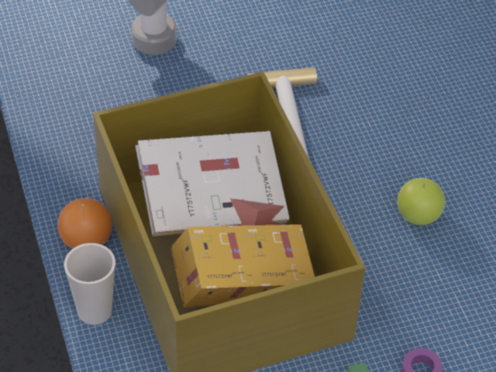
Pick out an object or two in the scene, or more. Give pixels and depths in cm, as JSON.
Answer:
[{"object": "book", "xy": [208, 179], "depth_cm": 193.2}, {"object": "cup", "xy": [91, 270], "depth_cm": 191.8}]

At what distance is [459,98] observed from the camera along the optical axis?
7.323 ft

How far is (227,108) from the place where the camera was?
6.709 feet

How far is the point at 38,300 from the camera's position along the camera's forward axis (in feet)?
9.812

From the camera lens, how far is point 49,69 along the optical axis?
2.253 meters

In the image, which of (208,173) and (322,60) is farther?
(322,60)

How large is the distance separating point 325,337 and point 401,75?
55.8 centimetres

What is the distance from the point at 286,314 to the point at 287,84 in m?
0.517

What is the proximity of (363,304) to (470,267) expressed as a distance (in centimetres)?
17.4

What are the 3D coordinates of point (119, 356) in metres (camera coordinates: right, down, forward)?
(-0.177, 0.236, 1.899)

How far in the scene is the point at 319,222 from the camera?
191.7 cm

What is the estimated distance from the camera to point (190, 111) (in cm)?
202.1

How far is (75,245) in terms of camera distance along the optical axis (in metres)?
1.976

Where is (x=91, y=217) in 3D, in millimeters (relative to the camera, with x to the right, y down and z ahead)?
(-223, 45, 1967)

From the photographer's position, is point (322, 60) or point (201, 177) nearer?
point (201, 177)

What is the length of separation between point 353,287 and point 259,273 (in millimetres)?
127

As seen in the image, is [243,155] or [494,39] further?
[494,39]

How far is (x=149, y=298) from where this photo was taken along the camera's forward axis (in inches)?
74.39
